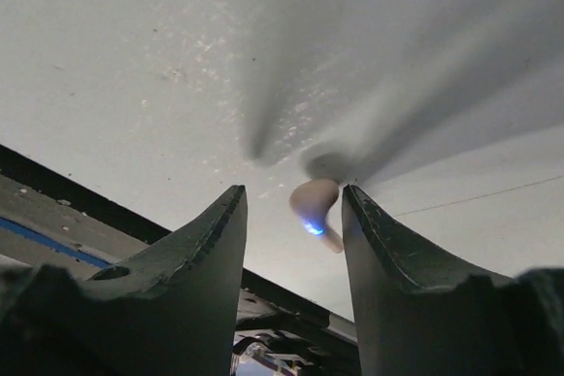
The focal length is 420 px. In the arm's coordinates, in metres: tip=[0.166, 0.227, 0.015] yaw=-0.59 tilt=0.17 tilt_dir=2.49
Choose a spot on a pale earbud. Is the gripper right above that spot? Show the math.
Pale earbud: pixel (314, 196)
Going straight down, the gripper lands at: (296, 179)
Offset right in the image: about 0.007 m
Offset up in the image: about -0.004 m
Image right, in the arm's axes = (cos(yaw), sin(yaw)) = (cos(-0.59), sin(-0.59)) = (0.831, -0.556)
Image up, in the arm's axes = (-sin(yaw), cos(yaw)) = (0.556, 0.831)
Move = offset right * image right + offset up * image up = 0.007 * (0.831, -0.556) + (-0.004) * (0.556, 0.831) = (0.004, -0.007) m
Target = tip + move = (0.166, 0.227) + (0.004, -0.007) = (0.170, 0.220) m
Distance to move = sqrt(0.004^2 + (-0.007)^2) = 0.008 m
Lined up (within 0.02 m)? 0.008 < 0.02, so yes
